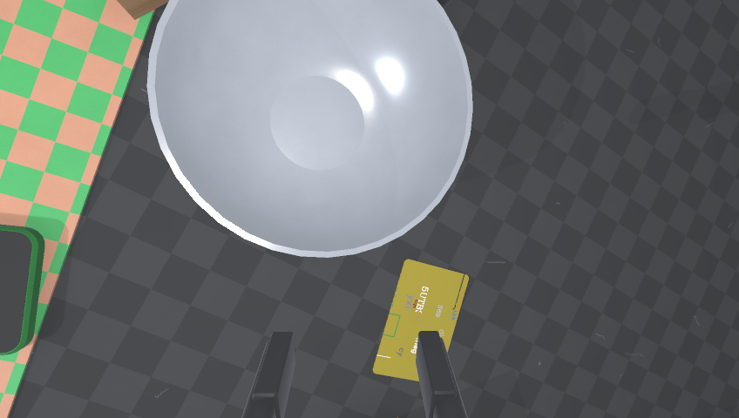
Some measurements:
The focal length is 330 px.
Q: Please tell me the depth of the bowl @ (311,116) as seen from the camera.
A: The depth is 21.4 cm.
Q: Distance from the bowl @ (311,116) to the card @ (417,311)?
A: Just about 15.7 cm.
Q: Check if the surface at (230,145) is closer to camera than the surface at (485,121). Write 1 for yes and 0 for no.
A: 1
